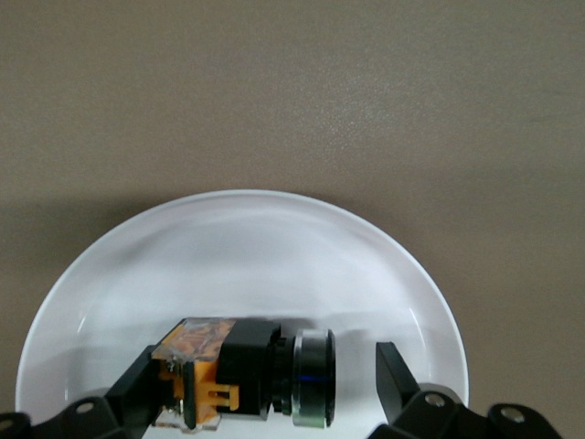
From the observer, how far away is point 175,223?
5.57 inches

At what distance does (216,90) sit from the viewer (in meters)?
0.145

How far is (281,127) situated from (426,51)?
69 mm

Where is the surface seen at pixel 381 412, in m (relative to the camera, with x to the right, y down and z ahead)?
(0.041, 0.090, 0.164)

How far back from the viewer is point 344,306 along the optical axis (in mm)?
156

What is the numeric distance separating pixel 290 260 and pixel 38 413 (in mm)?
118

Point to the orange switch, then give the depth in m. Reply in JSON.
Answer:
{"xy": [248, 370], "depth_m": 0.126}

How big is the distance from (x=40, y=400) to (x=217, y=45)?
0.161m

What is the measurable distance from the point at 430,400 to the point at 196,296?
97 mm

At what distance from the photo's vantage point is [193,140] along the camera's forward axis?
0.484 feet

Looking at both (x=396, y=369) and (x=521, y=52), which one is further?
(x=521, y=52)

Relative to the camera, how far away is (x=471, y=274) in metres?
0.164

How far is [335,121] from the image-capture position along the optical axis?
150 millimetres

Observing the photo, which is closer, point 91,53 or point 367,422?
point 91,53

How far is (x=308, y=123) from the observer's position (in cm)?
15.0

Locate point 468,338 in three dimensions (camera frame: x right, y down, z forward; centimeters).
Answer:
(8.4, 5.7, 16.9)

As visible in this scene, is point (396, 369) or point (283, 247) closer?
point (396, 369)

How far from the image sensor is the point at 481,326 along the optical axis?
0.168m
